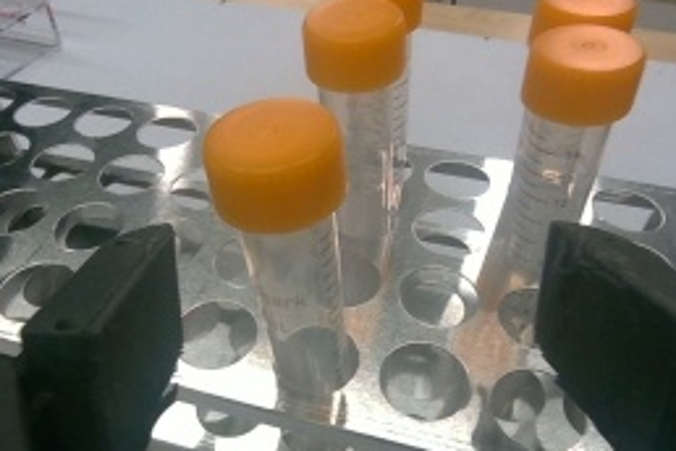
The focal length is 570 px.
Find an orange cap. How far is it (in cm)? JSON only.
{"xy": [276, 169], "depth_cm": 7.9}
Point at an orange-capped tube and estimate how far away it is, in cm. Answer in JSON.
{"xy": [575, 1], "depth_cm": 12.1}
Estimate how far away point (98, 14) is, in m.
0.42
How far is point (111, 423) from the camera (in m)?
0.07
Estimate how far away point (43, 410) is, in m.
0.07
